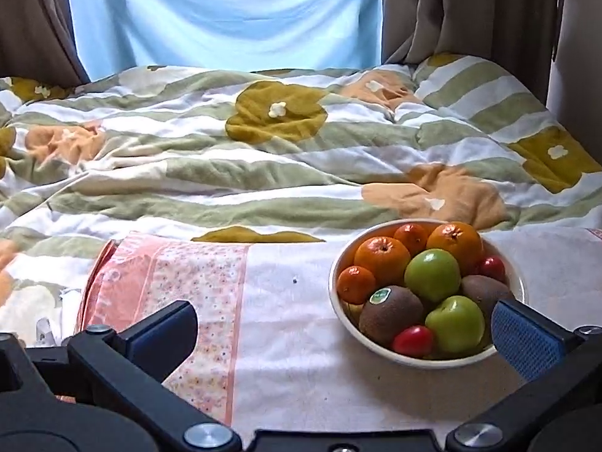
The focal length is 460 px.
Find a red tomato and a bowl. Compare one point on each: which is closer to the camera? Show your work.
Red tomato: pixel (417, 340), depth ≈ 38.1 cm
Bowl: pixel (386, 229), depth ≈ 51.8 cm
Depths: 38.1 < 51.8
Closer to the camera: red tomato
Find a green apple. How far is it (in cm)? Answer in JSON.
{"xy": [454, 321], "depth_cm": 38.6}
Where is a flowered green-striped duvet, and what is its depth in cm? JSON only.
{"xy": [38, 174], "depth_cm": 94.8}
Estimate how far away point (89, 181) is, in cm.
92.1
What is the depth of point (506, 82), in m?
1.204
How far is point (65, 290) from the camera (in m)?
0.696
